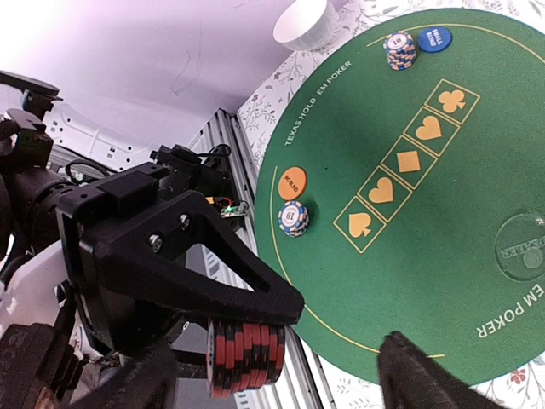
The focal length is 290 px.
### Distance of the surface at (317, 100) relative to the surface at (52, 187)?
37.8 cm.

### Distance of the surface at (217, 326) relative to the surface at (137, 83)?
59.0 cm.

### Distance of the surface at (362, 336) relative to the surface at (77, 123)?
47.3 cm.

### Compare the depth of the surface at (362, 336) and the surface at (317, 100); which is closer to the camera?
The surface at (362, 336).

### At what distance from the camera does the surface at (77, 123) appear?
35.3 cm.

### Given the surface at (166, 291) and the surface at (52, 187), return the one farther from the camera.
The surface at (52, 187).

